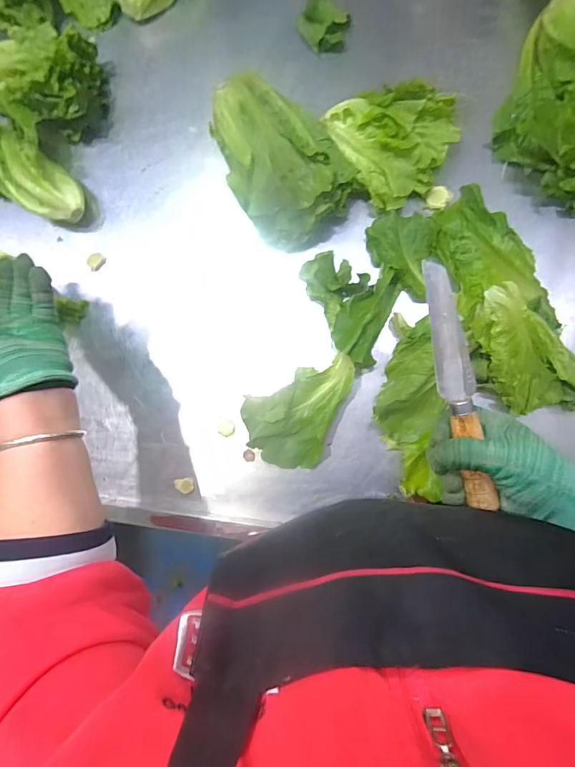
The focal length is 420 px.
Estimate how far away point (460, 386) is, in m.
0.327
